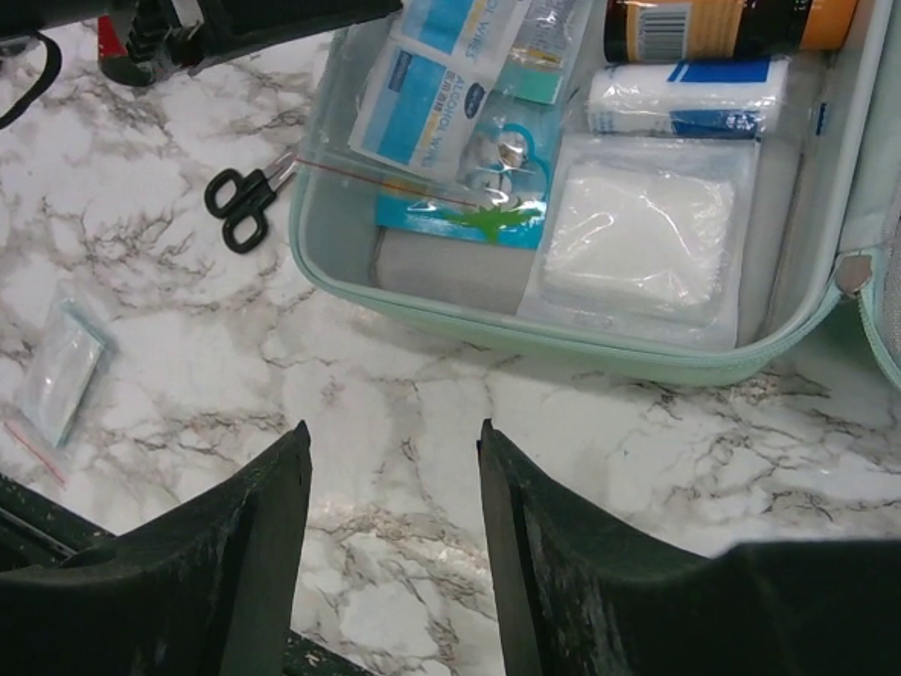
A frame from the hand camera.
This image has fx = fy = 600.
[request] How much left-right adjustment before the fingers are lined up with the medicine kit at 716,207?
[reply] 0.140 meters right or so.
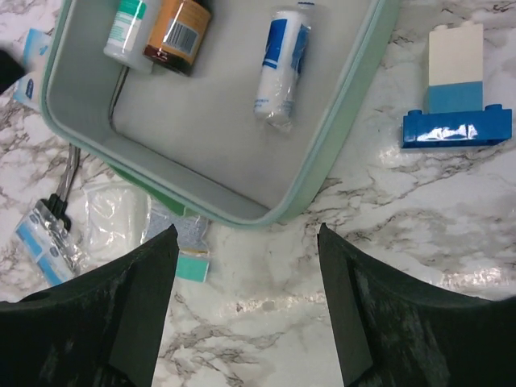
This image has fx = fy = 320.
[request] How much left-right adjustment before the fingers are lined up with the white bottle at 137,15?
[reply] 0.104 meters left or so.
